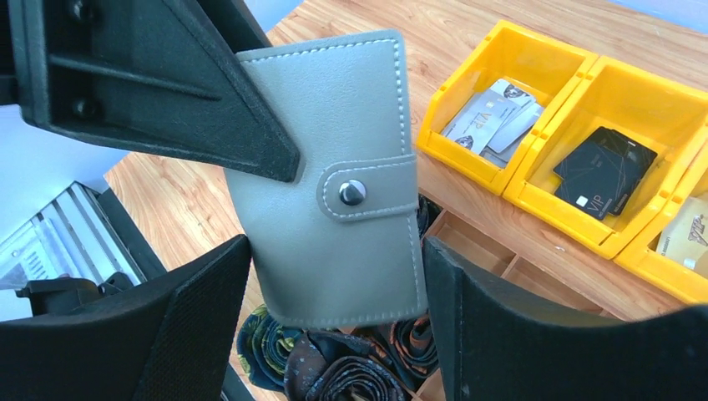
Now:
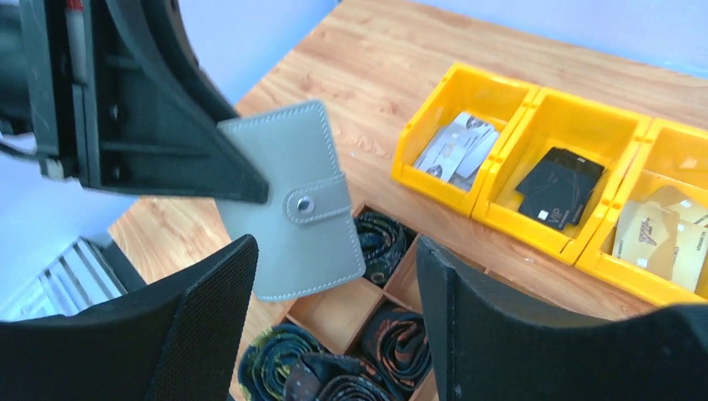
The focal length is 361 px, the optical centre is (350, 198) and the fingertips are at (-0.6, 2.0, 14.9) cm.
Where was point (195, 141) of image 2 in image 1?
[199, 73]
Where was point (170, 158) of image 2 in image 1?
[159, 93]
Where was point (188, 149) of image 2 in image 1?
[186, 83]
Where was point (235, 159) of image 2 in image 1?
[257, 109]
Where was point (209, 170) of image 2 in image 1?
[215, 120]
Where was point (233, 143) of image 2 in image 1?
[256, 84]
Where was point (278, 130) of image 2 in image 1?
[326, 73]
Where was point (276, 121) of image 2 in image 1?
[325, 58]
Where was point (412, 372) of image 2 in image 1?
[426, 359]
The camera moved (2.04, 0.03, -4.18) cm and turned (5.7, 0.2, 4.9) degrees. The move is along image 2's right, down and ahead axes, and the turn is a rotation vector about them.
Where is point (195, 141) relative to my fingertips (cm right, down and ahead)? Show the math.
In image 1: (199, 73)
Lens distortion: small
Corrected for the turn = (199, 73) rotated by (-5.7, -0.2, -4.9) degrees = (193, 125)
Shift in y = 125 - 141 = -16 px
Pixels from centre = 125 - 198 = -73 px
Depth = (focal length · move down - pixels from centre · move ahead) / shift = (361 · 0.03 - (-73) · (-4.18)) / (-16) = (10.83 - 305.14) / (-16) = -294.31 / (-16) = 18.4 cm
Right of the camera = (x - centre x) · depth / focal length = (195 - 350) · 18.4 / 361 = -7.9 cm
Down from the camera = (y - centre y) · depth / focal length = (141 - 198) · 18.4 / 361 = -2.9 cm
Offset = (right, down, depth) - fingertips = (-7.9, -2.9, 18.4) - (-0.6, 2.0, 14.9) = (-7.3, -4.9, 3.5) cm
Is that point where the fingertips would close? no
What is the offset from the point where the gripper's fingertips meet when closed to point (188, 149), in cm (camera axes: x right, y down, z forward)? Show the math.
In image 1: (186, 83)
Lens distortion: small
Corrected for the turn = (186, 83) rotated by (-5.7, -0.2, -4.9) degrees = (181, 135)
Shift in y = 135 - 149 = -14 px
Pixels from centre = 135 - 198 = -63 px
Depth = (focal length · move down - pixels from centre · move ahead) / shift = (361 · 0.03 - (-63) · (-4.18)) / (-14) = (10.83 - 263.34) / (-14) = -252.51 / (-14) = 18.0 cm
Right of the camera = (x - centre x) · depth / focal length = (188 - 350) · 18.0 / 361 = -8.1 cm
Down from the camera = (y - centre y) · depth / focal length = (149 - 198) · 18.0 / 361 = -2.4 cm
Offset = (right, down, depth) - fingertips = (-8.1, -2.4, 18.0) - (-0.6, 2.0, 14.9) = (-7.5, -4.4, 3.1) cm
Is that point where the fingertips would close? no
